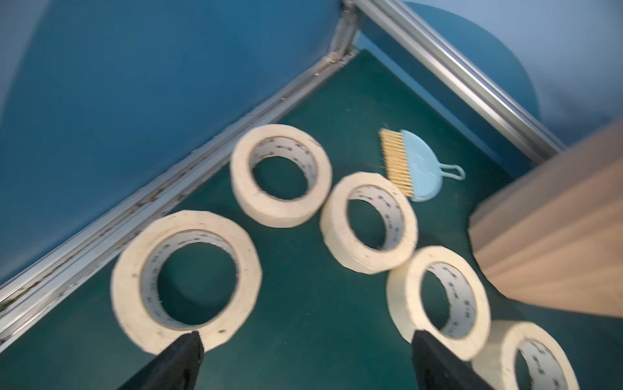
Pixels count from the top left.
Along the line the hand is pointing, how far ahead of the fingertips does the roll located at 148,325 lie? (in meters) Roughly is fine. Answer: ~0.05 m
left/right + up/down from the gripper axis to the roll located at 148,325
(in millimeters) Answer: 125 mm left, 68 mm down
